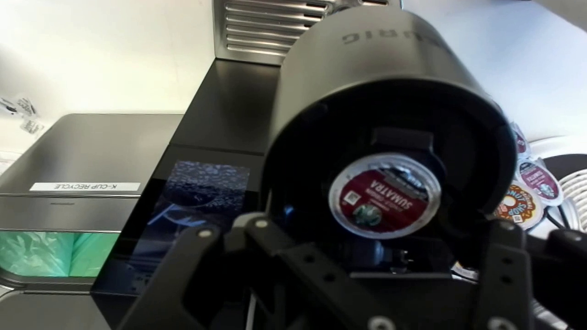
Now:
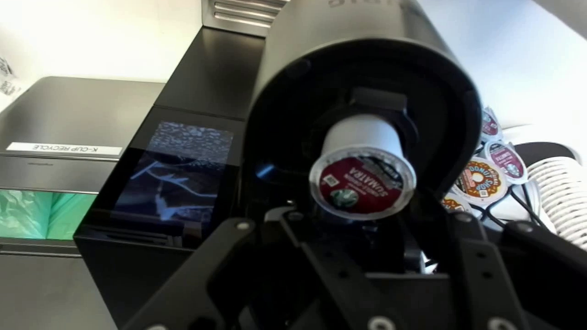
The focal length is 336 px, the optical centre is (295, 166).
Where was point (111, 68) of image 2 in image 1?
[129, 103]
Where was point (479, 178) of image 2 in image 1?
[511, 201]
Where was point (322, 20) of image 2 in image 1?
[337, 58]
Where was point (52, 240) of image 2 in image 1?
[74, 278]
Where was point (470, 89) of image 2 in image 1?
[502, 124]
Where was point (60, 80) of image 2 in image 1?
[81, 118]
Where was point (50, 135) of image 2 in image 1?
[72, 173]
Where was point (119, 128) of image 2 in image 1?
[139, 163]
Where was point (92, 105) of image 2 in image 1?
[111, 141]
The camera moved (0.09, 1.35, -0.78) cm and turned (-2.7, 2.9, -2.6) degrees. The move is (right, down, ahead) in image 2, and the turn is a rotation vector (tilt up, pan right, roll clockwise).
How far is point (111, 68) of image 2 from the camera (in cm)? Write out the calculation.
In image 1: (129, 103)
Lens distortion: small
With the camera's turn undone = (129, 103) rotated by (2.7, -2.9, 2.6) degrees = (109, 76)
Parallax in y = 76 - 68 = 8 px, too small to triangulate
Depth by eye ~ 46.9 cm
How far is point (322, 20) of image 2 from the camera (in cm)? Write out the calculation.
In image 1: (337, 58)
Lens distortion: small
With the camera's turn undone = (337, 58) rotated by (2.7, -2.9, 2.6) degrees = (326, 43)
Parallax in y = 43 - 20 = 23 px
Pixels from centre = 43 - 166 = -123 px
Depth = (focal length * move down - pixels from centre * move ahead) / parallax = (336 * 1.35 - (-123) * (-0.78)) / 23 = (453.6 - 95.94) / 23 = 357.66 / 23 = 15.6 cm
